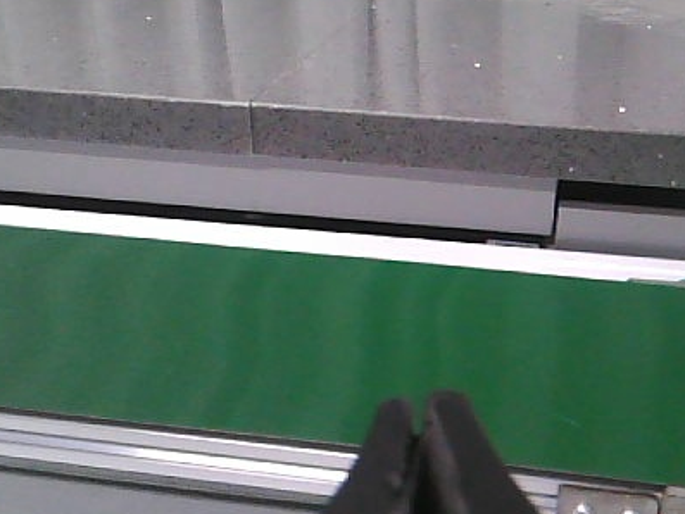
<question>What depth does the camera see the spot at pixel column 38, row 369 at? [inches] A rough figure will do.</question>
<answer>14 in.</answer>
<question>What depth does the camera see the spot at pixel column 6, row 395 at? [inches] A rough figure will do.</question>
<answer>13 in.</answer>
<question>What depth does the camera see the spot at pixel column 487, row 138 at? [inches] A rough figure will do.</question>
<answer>23 in.</answer>
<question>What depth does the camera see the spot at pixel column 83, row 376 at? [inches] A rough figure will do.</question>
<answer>14 in.</answer>
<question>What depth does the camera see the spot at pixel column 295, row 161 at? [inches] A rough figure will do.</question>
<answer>25 in.</answer>
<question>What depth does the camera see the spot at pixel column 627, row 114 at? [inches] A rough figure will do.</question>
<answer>23 in.</answer>
